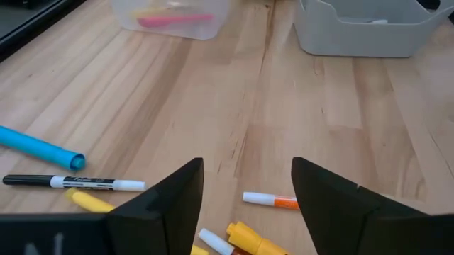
To give the white-and-orange marker seen at x=269, y=200 more sideways clearance from the blue marker seen at x=42, y=149, which way should the white-and-orange marker seen at x=269, y=200 be slid in the image, right or left?
Answer:
Right
Suppose the robot spins its wrist half a turn around the camera's viewing axis. Would the blue marker seen at x=42, y=149 then appear right or left of the white-and-orange marker seen at x=269, y=200?
Answer:
Right
Sorting the image centre and the black cap seen at x=28, y=180 by x descending, which comes first, the centre or the object?
Answer:
The centre
